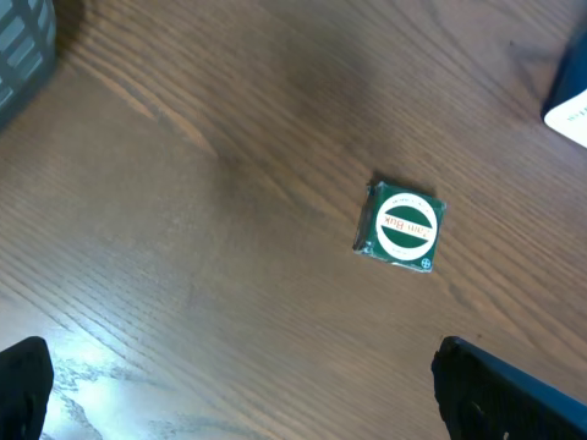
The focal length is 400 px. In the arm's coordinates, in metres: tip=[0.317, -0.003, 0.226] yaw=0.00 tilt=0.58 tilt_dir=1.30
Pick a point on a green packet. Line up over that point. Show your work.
Green packet: at (400, 221)
Going straight down, the gripper lands at: (187, 290)
Error right in the picture ≈ 0.174 m
Error up in the picture ≈ 0.058 m
Picture right, in the arm's axes = (cos(yaw), sin(yaw)) = (cos(0.00), sin(0.00)) = (1.000, 0.000)
Picture up, in the arm's axes = (-sin(yaw), cos(yaw)) = (0.000, 1.000)
Move = error right · picture right + error up · picture up = 0.174 · (1.000, 0.000) + 0.058 · (0.000, 1.000) = (0.174, 0.058) m
New position = tip + move = (0.317, -0.003) + (0.174, 0.058) = (0.491, 0.055) m
Length of the move = √(0.174² + 0.058²) = 0.183 m
Already lined up (within 0.02 m)? 0.183 ≥ 0.02, so no
